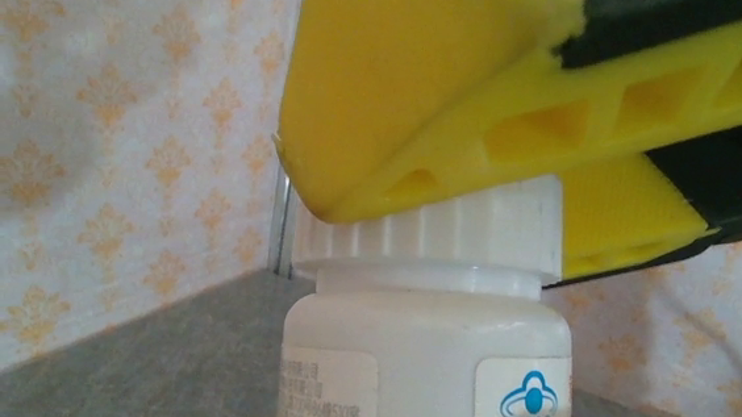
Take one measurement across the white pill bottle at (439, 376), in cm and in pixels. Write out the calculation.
Real size ≈ 3.9 cm
Opposite edges: (282, 376), (570, 376)
Apparent size = 570 - 282 = 288 px
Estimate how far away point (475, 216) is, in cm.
6.5
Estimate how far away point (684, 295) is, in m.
0.600
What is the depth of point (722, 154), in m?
0.105
